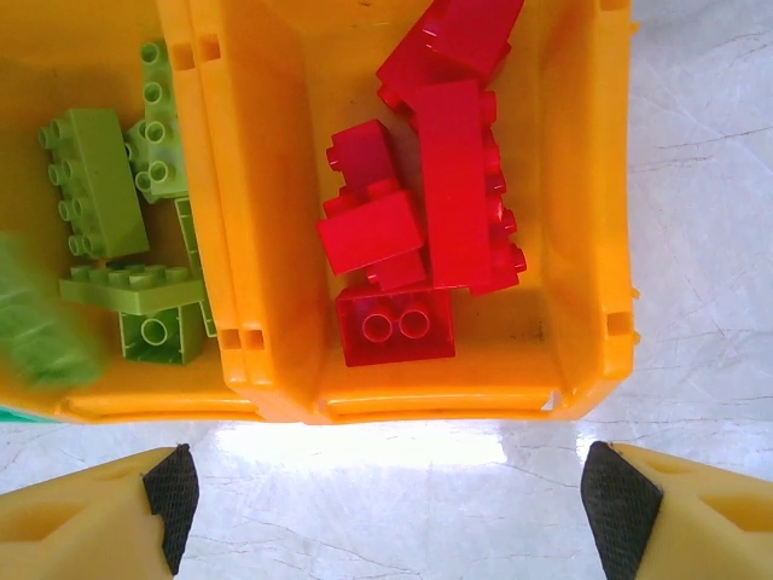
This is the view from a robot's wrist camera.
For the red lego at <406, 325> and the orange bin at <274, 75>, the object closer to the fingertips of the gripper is the red lego.
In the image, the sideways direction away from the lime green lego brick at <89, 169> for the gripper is right.
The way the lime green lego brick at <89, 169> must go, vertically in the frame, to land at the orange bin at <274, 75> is up.
